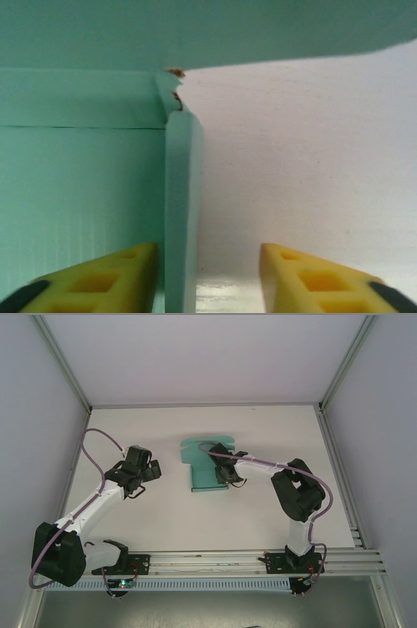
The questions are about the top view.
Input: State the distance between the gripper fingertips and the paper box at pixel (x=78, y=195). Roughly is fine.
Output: 0.05 m
